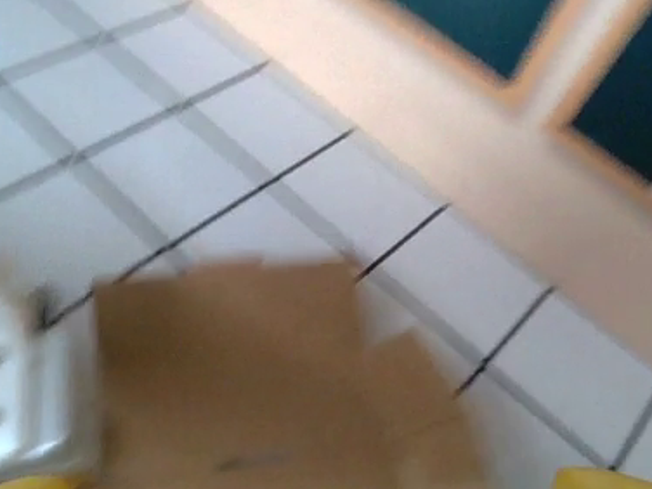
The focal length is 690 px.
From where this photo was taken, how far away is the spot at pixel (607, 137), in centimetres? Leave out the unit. 43.5
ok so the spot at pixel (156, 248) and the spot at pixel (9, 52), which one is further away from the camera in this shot spot at pixel (9, 52)
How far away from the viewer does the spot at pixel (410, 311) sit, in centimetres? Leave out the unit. 46.8
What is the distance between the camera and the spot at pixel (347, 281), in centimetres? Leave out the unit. 42.9
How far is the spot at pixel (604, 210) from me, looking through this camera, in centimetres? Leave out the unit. 45.9
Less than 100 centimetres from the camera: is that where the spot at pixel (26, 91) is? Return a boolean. true
